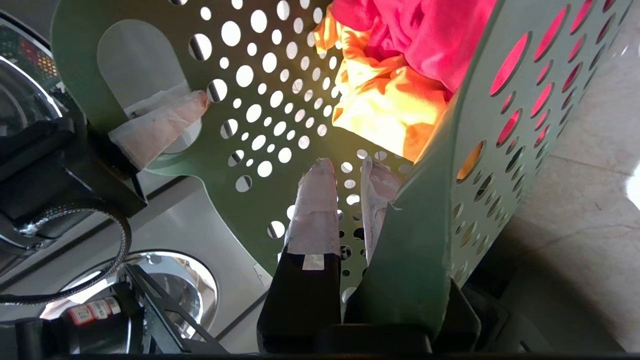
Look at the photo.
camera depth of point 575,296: 47.0 cm
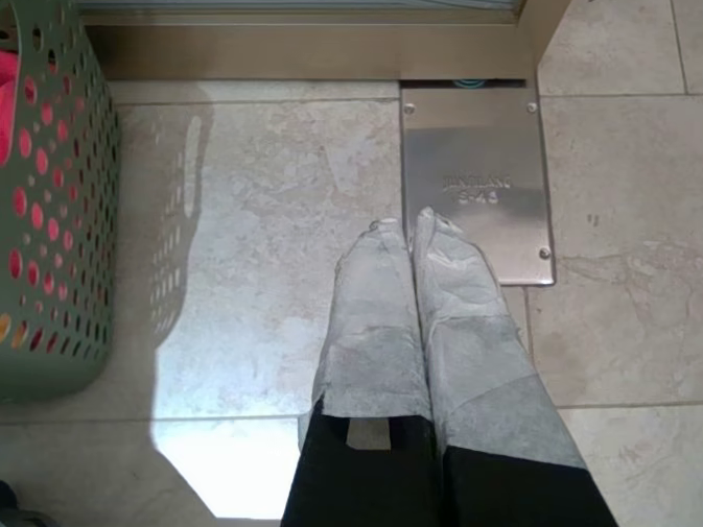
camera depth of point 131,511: 64.1 cm
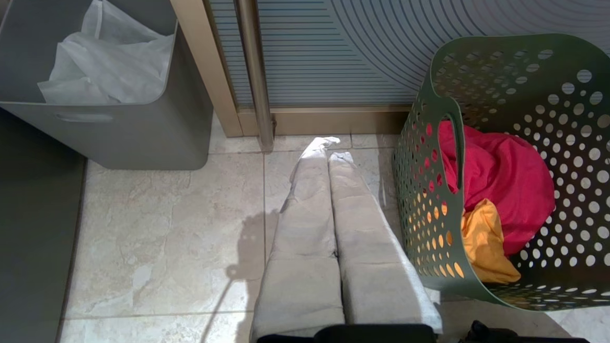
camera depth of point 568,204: 55.7 cm
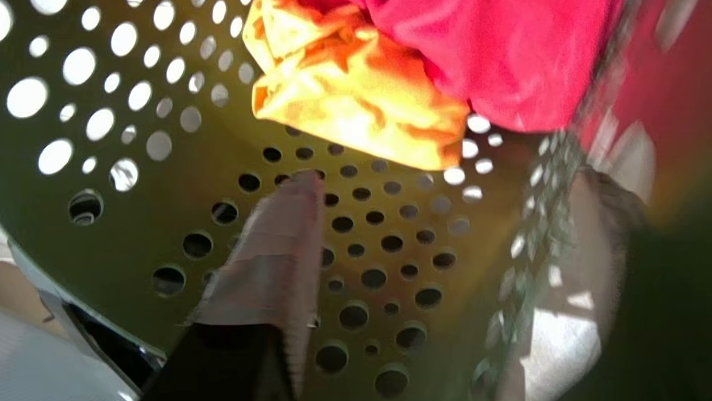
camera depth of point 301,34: 33.3 cm
